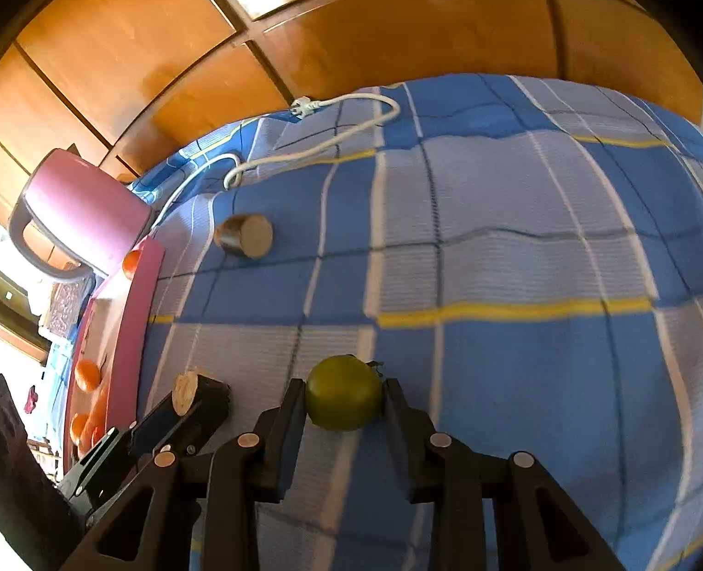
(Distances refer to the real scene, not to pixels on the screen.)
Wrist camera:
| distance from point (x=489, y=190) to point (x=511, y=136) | 7.2 centimeters |
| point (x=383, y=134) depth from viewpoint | 22.9 centimeters |
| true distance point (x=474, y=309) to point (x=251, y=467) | 11.5 centimeters |
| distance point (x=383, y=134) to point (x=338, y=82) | 16.5 centimeters |
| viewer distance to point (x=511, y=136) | 17.6 centimeters |
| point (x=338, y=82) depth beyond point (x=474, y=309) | 18.2 centimeters |
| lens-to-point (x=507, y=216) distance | 14.6 centimeters |
